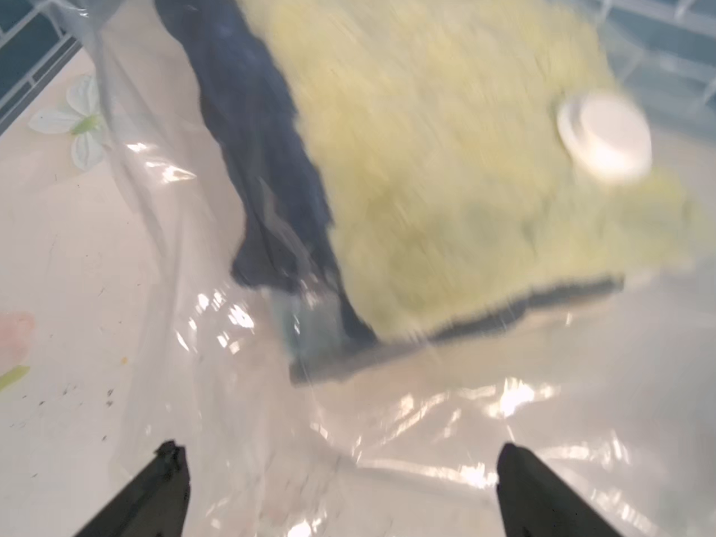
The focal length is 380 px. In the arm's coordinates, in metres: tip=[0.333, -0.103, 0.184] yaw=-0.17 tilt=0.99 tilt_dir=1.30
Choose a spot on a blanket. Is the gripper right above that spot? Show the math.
Blanket: pixel (428, 113)
Going straight down, the gripper lands at: (300, 462)
Offset right in the image ~ 0.044 m
Offset up in the image ~ 0.134 m
Image right, in the arm's axes = (cos(yaw), sin(yaw)) = (cos(-0.17), sin(-0.17)) = (0.986, -0.169)
Image up, in the arm's axes = (-sin(yaw), cos(yaw)) = (0.169, 0.986)
Move = offset right * image right + offset up * image up = 0.044 * (0.986, -0.169) + 0.134 * (0.169, 0.986) = (0.066, 0.125) m
New position = tip + move = (0.333, -0.103) + (0.066, 0.125) = (0.399, 0.022) m
Length of the move = sqrt(0.066**2 + 0.125**2) = 0.141 m
Lined up (within 0.02 m)? 0.141 >= 0.02, so no
